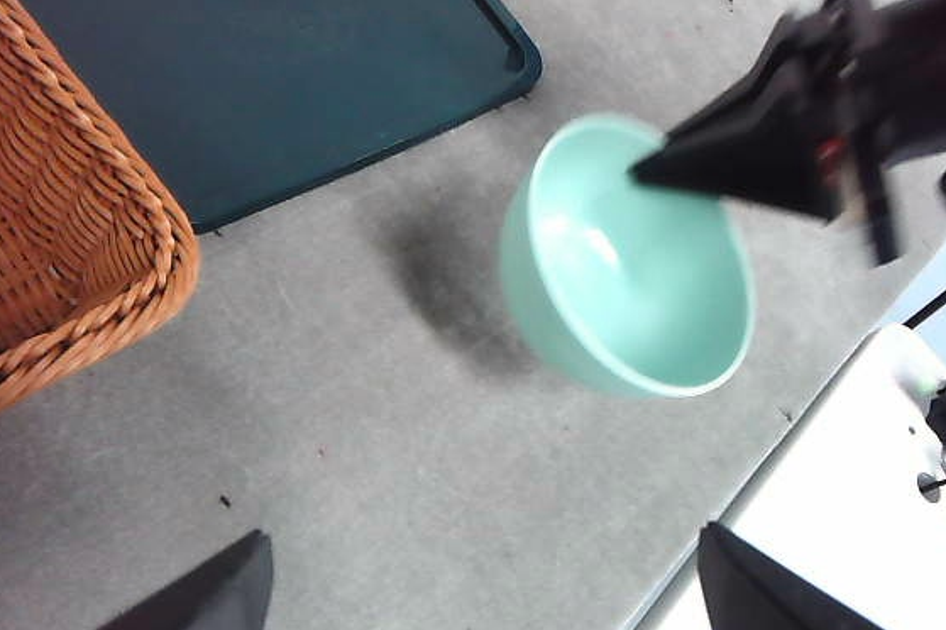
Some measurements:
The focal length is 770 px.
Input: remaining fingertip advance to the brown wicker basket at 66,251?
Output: about 18.7 centimetres
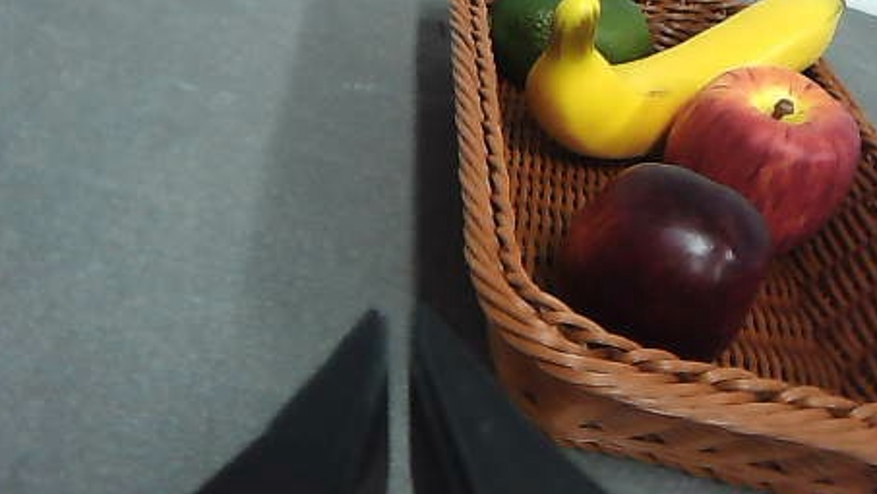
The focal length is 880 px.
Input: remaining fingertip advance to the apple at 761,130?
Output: about 20.5 centimetres
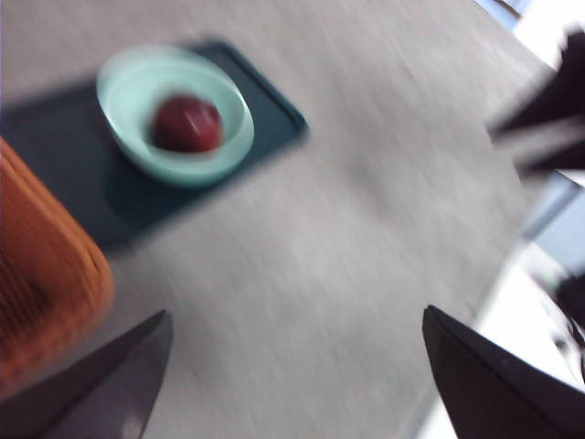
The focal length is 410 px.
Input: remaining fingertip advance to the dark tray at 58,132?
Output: about 26.5 centimetres
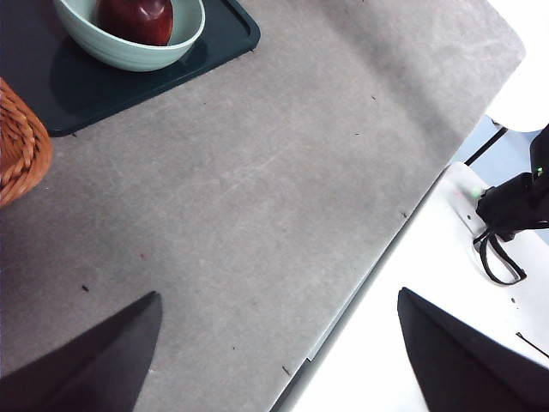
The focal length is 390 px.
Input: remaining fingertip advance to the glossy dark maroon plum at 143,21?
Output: about 24.1 centimetres
